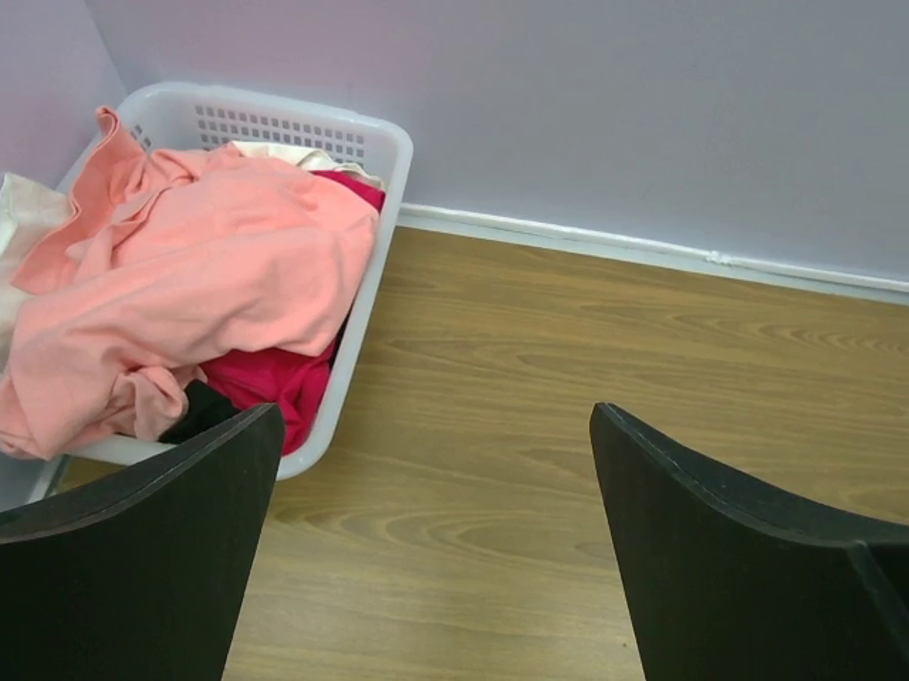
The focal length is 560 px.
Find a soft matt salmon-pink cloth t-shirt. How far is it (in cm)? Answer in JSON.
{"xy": [213, 270], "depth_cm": 35.6}
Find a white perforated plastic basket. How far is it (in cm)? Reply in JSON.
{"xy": [306, 131], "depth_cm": 52.0}
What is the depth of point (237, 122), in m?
0.520
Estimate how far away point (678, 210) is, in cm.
58.1
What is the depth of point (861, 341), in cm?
58.2
